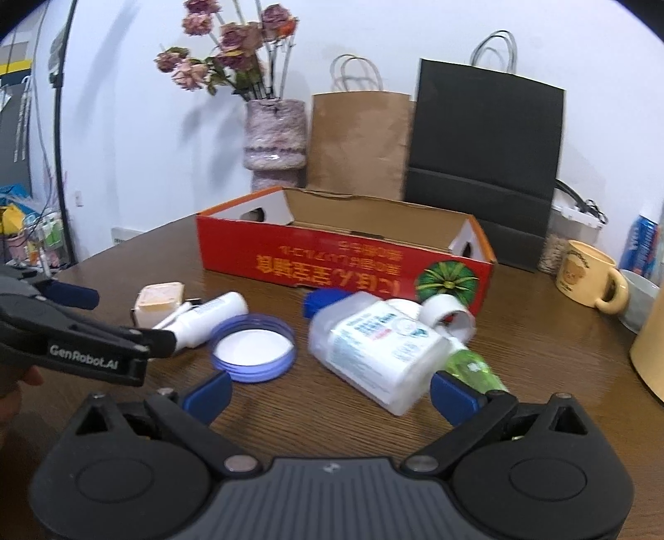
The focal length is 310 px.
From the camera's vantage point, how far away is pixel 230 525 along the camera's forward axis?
0.038 metres

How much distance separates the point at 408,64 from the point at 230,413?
65.7 cm

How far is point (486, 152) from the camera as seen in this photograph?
413mm

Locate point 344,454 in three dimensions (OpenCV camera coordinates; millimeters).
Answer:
(7, 90, 166)

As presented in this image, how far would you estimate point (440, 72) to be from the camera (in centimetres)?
38.4

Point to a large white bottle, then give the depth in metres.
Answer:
(378, 349), 0.189 metres

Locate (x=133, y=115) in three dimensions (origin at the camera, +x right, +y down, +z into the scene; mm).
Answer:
(-712, -660, 783)

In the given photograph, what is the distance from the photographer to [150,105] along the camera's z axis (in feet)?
2.425

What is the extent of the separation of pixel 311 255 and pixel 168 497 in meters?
0.282

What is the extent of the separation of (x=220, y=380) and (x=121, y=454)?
0.226ft

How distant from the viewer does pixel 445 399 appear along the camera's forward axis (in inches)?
4.71

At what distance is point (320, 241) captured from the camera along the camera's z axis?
11.80 inches

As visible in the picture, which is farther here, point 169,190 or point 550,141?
point 169,190

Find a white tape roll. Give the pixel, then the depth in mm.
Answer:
(450, 316), 242 mm

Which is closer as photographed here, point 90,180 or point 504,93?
point 504,93

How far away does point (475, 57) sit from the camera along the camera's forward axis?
0.407 meters

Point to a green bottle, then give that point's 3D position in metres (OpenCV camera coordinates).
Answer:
[473,370], at (0.096, 0.048, 0.191)

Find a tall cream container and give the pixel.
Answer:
(652, 345)

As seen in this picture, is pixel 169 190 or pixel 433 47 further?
pixel 169 190

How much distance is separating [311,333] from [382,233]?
336 mm

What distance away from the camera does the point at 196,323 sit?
231 millimetres
